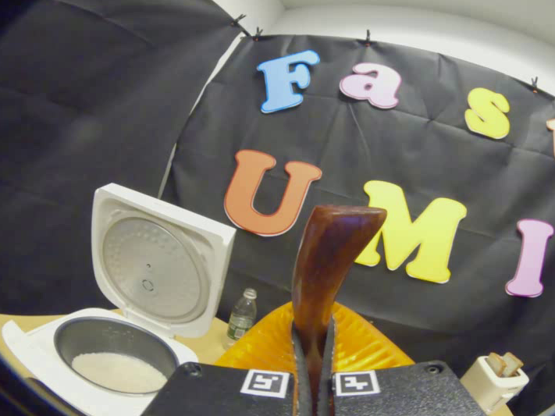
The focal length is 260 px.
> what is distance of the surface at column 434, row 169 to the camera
About 66.3 cm.
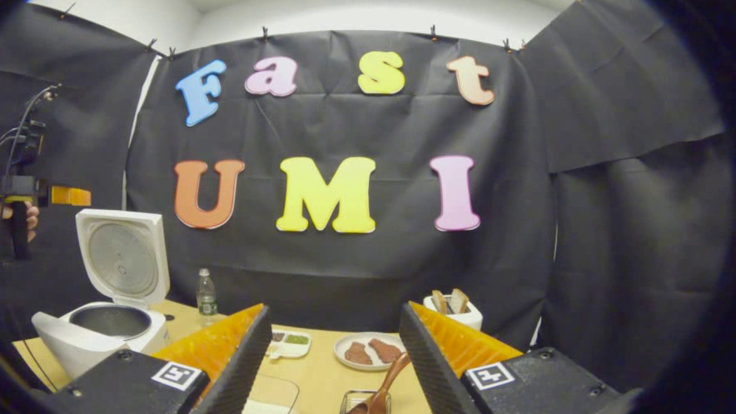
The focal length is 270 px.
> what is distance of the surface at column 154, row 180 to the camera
About 83.2 cm.
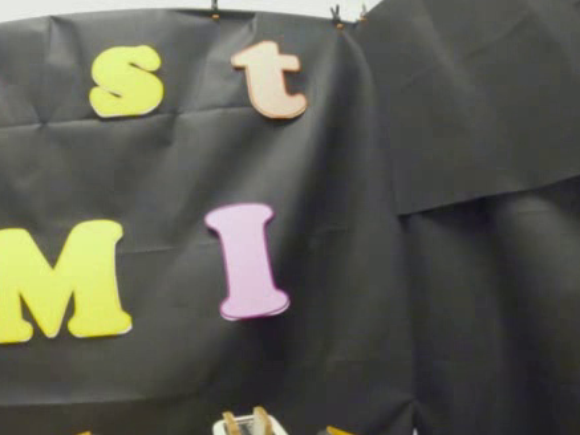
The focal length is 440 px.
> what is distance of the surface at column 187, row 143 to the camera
About 102.9 cm.
